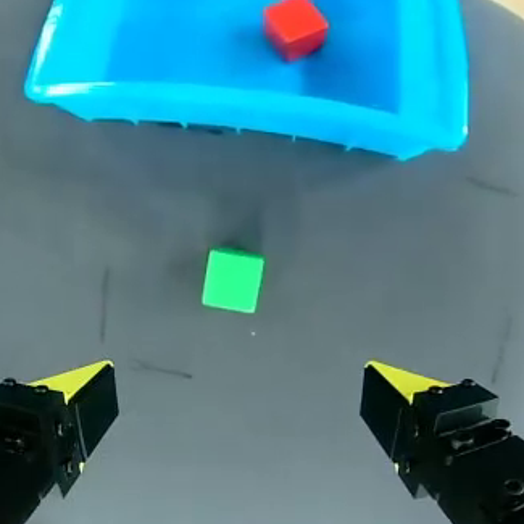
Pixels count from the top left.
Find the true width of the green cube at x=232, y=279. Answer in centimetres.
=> about 3.2 centimetres
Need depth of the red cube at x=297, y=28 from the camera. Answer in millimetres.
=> about 167 millimetres
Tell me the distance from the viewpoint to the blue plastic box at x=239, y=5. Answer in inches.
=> about 7.7 inches
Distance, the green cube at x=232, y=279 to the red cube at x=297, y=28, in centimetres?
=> about 15.0 centimetres
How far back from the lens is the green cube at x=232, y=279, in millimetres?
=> about 183 millimetres
